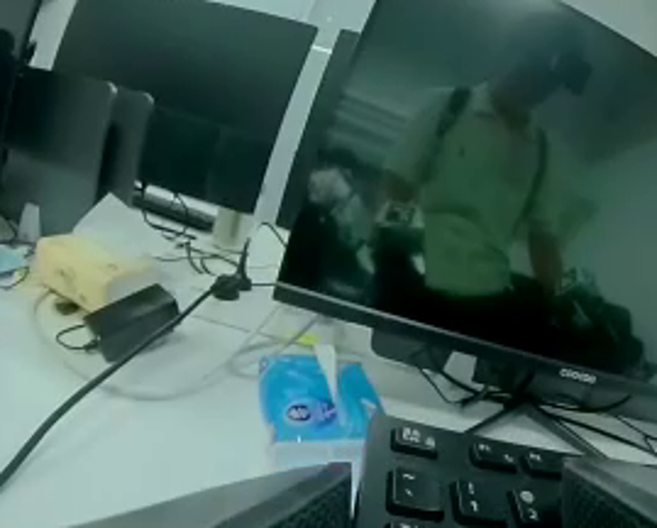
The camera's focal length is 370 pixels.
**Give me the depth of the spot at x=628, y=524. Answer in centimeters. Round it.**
4 cm

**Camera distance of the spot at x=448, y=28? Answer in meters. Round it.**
0.28 m

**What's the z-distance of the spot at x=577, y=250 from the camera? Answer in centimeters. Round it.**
28 cm

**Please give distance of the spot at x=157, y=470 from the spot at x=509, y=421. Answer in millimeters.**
360 mm

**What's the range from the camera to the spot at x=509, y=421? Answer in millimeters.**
375 mm

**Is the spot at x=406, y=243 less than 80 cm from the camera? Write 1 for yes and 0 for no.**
1

